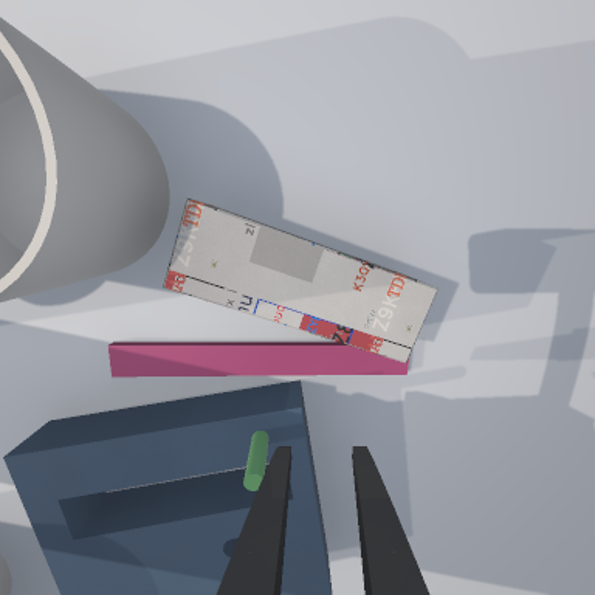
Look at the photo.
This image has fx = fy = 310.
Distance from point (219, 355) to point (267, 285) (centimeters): 5.9 centimetres
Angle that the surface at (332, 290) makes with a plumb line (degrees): 90 degrees
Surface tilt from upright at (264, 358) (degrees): 90 degrees
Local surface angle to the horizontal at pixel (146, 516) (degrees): 90 degrees
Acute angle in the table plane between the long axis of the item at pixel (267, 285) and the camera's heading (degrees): 67 degrees
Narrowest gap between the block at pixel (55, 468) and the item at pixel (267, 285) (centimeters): 3.7 centimetres
